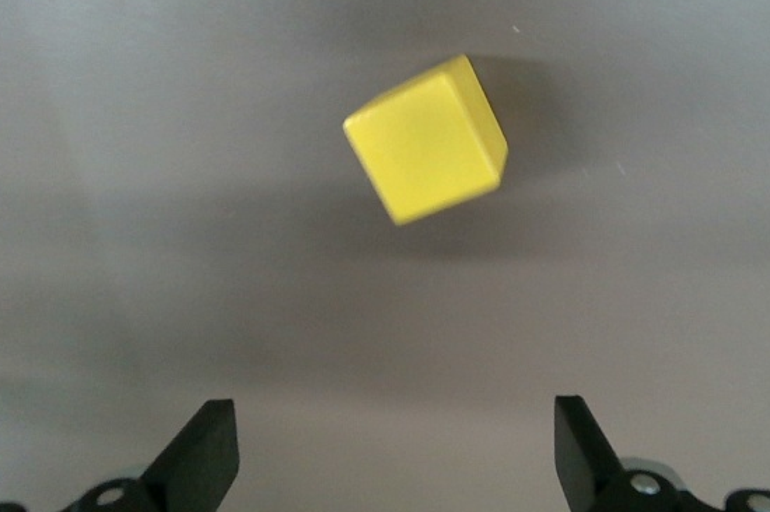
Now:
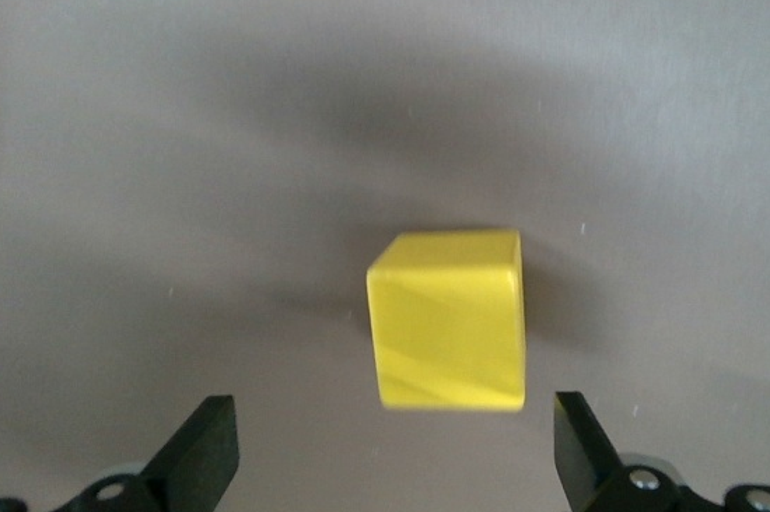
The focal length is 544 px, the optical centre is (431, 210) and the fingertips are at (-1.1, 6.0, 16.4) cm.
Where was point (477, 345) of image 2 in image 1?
[444, 148]
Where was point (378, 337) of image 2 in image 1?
[370, 165]
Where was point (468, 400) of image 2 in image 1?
[455, 193]
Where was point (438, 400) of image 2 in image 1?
[433, 198]
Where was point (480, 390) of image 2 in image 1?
[461, 182]
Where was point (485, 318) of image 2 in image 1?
[441, 118]
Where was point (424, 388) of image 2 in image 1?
[418, 191]
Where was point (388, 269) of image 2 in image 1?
[359, 113]
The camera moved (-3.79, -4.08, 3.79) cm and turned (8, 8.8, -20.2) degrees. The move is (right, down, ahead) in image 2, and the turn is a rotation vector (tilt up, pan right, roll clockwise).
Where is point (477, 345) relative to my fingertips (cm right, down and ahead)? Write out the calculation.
Match in image 1: (444, 148)
Lens distortion: small
With the camera's turn undone = (444, 148) rotated by (-8, -8.8, 20.2) degrees = (369, 216)
Disparity in y = 216 - 345 = -129 px
Pixels from centre = 216 - 210 = 6 px
Depth = (focal length · move down - pixels from centre · move ahead) / disparity = (544 · (-4.08) - 6 · 3.79) / (-129) = (-2219.52 - 22.74) / (-129) = -2242.26 / (-129) = 17.4 cm
Right of the camera = (x - centre x) · depth / focal length = (477 - 431) · 17.4 / 544 = 1.5 cm
Down from the camera = (y - centre y) · depth / focal length = (345 - 210) · 17.4 / 544 = 4.3 cm
Offset = (right, down, depth) - fingertips = (1.5, 4.3, 17.4) - (-1.1, 6.0, 16.4) = (2.6, -1.7, 1.0) cm
Is that point where the fingertips would close? maybe
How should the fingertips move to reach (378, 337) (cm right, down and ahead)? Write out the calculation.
Match in image 1: (370, 165)
Lens distortion: small
With the camera's turn undone = (370, 165) rotated by (-8, -8.8, 20.2) degrees = (292, 206)
Disparity in y = 206 - 337 = -131 px
Pixels from centre = 206 - 210 = -4 px
Depth = (focal length · move down - pixels from centre · move ahead) / disparity = (544 · (-4.08) - (-4) · 3.79) / (-131) = (-2219.52 - (-15.16)) / (-131) = -2204.36 / (-131) = 16.8 cm
Right of the camera = (x - centre x) · depth / focal length = (378 - 431) · 16.8 / 544 = -1.6 cm
Down from the camera = (y - centre y) · depth / focal length = (337 - 210) · 16.8 / 544 = 3.9 cm
Offset = (right, down, depth) - fingertips = (-1.6, 3.9, 16.8) - (-1.1, 6.0, 16.4) = (-0.5, -2.1, 0.4) cm
Is that point where the fingertips would close? no
